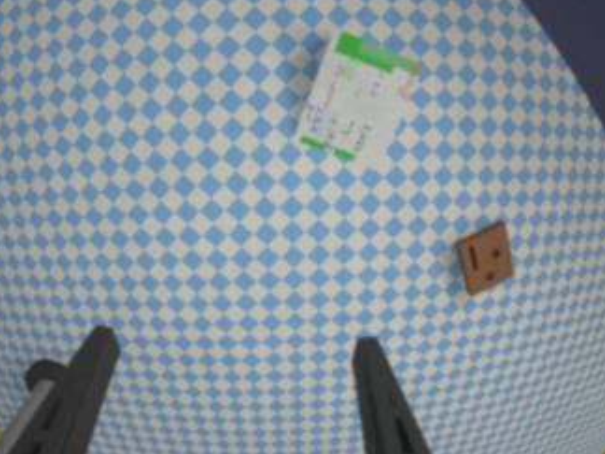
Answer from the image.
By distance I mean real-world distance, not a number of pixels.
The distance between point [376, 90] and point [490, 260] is 21.3 centimetres.
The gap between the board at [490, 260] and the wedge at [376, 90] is 11.5 centimetres.
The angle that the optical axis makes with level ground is 71 degrees.
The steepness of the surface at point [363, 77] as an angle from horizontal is 13 degrees.
